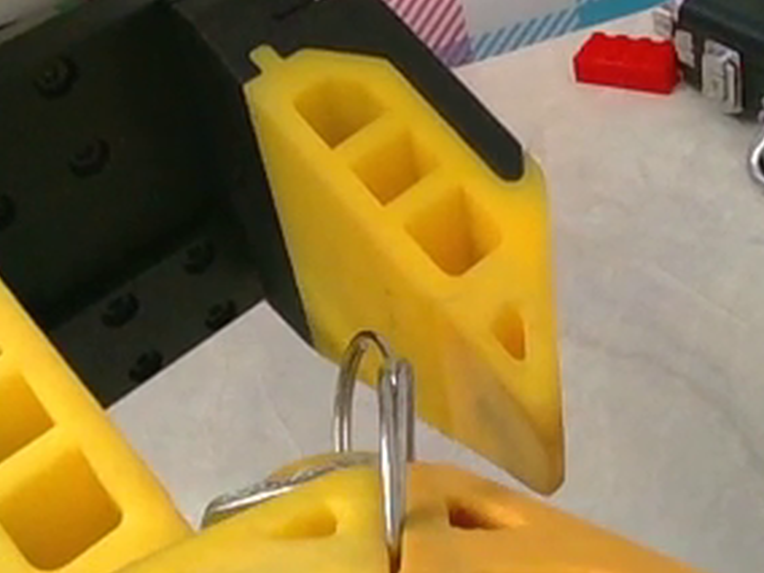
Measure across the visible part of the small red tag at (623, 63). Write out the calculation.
Physical size ≈ 6.5 cm
Endpoints: (573, 59), (675, 68)
Apparent size = √((675 − 573)² + (68 − 59)²) = 102 px
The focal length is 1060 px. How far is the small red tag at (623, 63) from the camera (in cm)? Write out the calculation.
Depth = focal length × physical size / apparent size = 1060 × 6.5 / 102 = 67.5 cm
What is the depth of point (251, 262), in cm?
18.5
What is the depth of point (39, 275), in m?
0.163
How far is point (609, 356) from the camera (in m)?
0.493
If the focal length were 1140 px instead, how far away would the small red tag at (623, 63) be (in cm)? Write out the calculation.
Depth = focal length × physical size / apparent size = 1140 × 6.5 / 102 = 72.6 cm
